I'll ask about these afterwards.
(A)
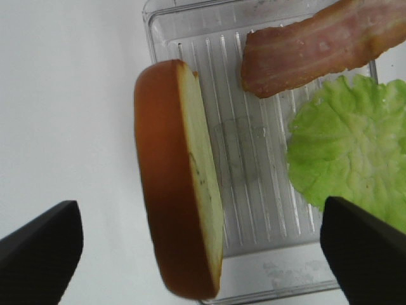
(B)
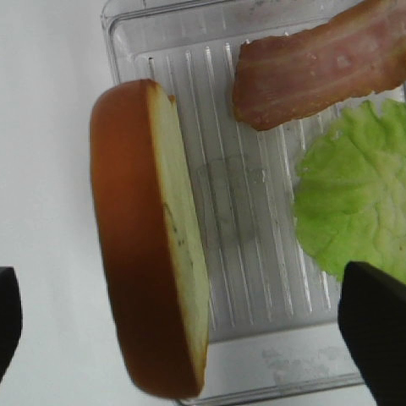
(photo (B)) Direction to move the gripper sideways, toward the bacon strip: right.
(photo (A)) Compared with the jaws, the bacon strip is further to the right in the image.
